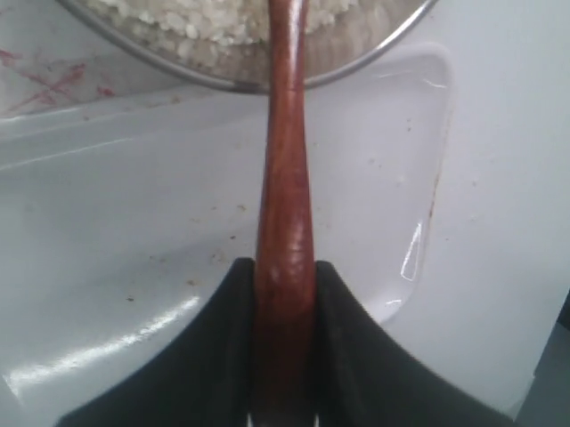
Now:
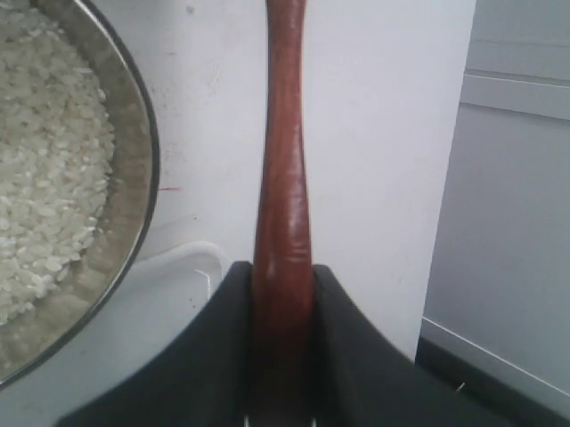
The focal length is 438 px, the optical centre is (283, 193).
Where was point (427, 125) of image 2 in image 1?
out of view
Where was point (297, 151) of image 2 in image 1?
moved
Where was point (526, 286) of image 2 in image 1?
out of view
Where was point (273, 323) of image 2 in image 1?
on the gripper
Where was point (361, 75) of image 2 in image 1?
out of view
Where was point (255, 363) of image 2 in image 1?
on the gripper
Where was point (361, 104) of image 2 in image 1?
out of view
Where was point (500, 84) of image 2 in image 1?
out of view
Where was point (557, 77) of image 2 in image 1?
out of view
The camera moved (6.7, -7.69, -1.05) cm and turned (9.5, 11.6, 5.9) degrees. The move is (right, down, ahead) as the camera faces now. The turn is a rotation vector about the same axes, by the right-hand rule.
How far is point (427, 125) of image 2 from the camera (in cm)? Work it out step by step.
Same point in image 1: out of view, so can't triangulate
Estimated depth: about 42.9 cm
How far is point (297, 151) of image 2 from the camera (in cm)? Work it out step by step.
Same point in image 1: it moved, so can't triangulate
Estimated depth: about 9.9 cm
